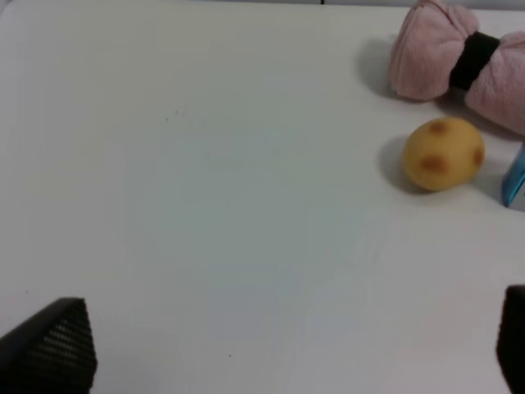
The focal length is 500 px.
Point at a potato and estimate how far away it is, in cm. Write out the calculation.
Pixel: (444, 153)
Endpoints: (432, 121), (453, 185)
Size in the image = √((453 − 432)² + (185 − 121)²) = 67 px
Physical size ≈ 5.9 cm
Distance from the camera = focal length × physical size / size in the image = 500 × 5.9 / 67 = 44.0 cm
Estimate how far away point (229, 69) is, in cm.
55.7
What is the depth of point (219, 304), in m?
0.39
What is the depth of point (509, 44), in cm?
46.6
